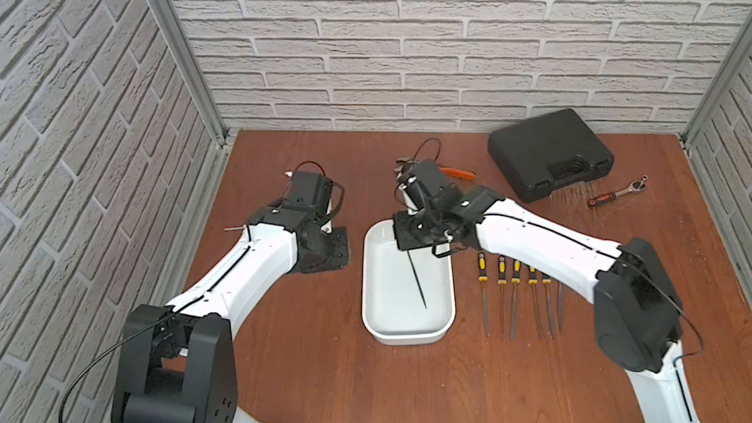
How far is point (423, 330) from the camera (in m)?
0.871
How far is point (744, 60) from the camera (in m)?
1.056
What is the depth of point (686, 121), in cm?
124.0
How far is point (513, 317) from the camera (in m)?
0.928
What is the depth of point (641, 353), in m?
0.530
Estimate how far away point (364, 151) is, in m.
1.211
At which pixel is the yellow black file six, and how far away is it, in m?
(502, 273), 0.983 m
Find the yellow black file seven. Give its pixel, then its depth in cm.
(482, 262), 99.3 cm
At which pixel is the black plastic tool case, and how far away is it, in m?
(539, 156), 1.127 m
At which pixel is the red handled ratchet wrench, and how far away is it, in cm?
(604, 199), 109.8 cm
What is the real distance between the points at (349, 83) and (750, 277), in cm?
97.6
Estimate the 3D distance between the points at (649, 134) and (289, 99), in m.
0.891
